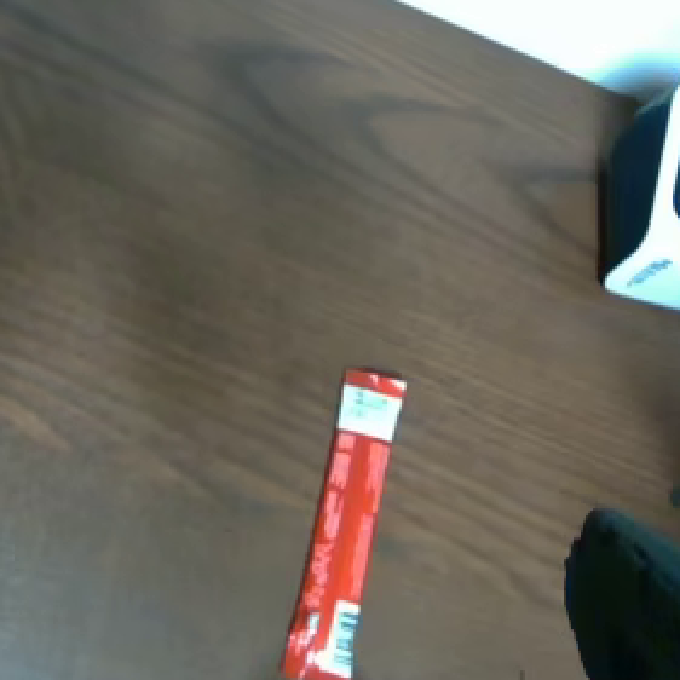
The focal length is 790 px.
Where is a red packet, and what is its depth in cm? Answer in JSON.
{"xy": [320, 649], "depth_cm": 37.9}
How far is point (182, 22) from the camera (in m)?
0.492
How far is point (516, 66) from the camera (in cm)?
54.4
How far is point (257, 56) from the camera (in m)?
0.496
